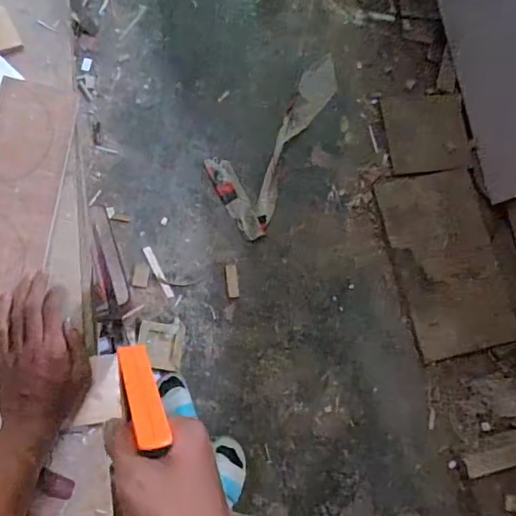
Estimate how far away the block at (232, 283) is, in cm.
140.8
